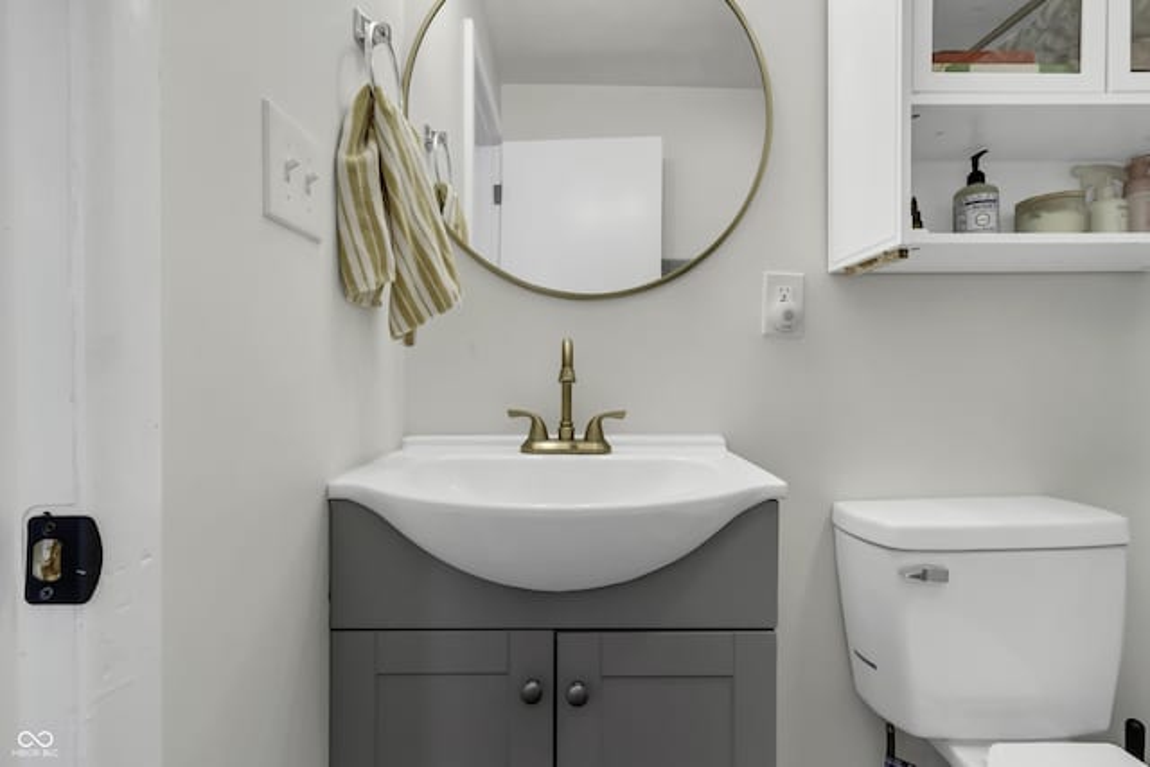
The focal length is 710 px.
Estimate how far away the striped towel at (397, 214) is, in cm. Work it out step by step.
Edge pixels: (352, 100), (414, 334)
Real size: about 36.0 cm
Size in pixels = sqrt((414 - 352)^2 + (334 - 100)^2) = 242 px
Depth = focal length * real size / size in pixels = 710 * 36.0 / 242 = 105.6 cm
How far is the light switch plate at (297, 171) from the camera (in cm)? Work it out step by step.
Edge pixels: (262, 99), (320, 241)
Real size: about 17.5 cm
Size in pixels = sqrt((320 - 262)^2 + (241 - 99)^2) = 153 px
Depth = focal length * real size / size in pixels = 710 * 17.5 / 153 = 81.2 cm
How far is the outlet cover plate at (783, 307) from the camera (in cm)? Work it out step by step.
Edge pixels: (782, 271), (782, 335)
Real size: about 12.3 cm
Size in pixels = 335 - 271 = 64 px
Depth = focal length * real size / size in pixels = 710 * 12.3 / 64 = 136.5 cm
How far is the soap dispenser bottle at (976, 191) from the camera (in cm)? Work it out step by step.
Edge pixels: (976, 151), (976, 233)
Real size: about 14.4 cm
Size in pixels = 233 - 151 = 82 px
Depth = focal length * real size / size in pixels = 710 * 14.4 / 82 = 124.7 cm
